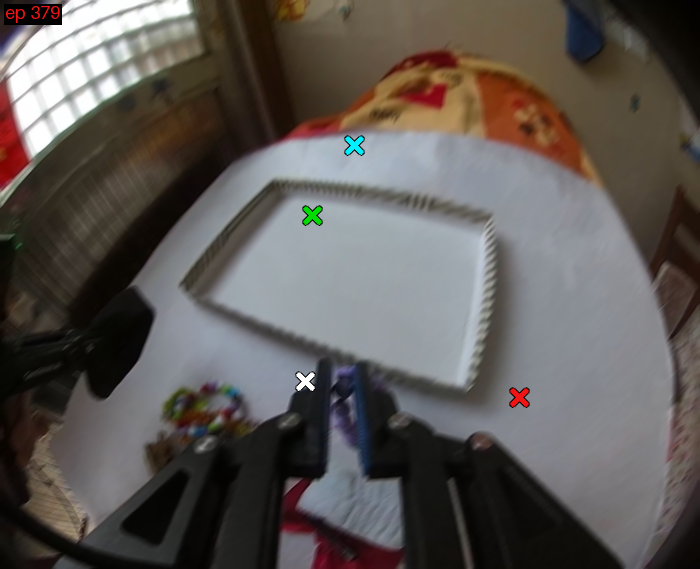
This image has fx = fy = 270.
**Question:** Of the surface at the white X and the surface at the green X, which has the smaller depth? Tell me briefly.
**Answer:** The surface at the white X is nearer the lens.

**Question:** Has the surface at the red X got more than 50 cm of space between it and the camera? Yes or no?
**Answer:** no

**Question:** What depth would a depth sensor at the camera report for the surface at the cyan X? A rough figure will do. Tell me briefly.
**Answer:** Estimated at 40 cm.

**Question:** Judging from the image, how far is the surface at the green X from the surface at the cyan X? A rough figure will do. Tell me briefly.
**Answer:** Around 16 cm.

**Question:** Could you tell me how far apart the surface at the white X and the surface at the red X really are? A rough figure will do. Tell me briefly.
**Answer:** Around 20 cm.

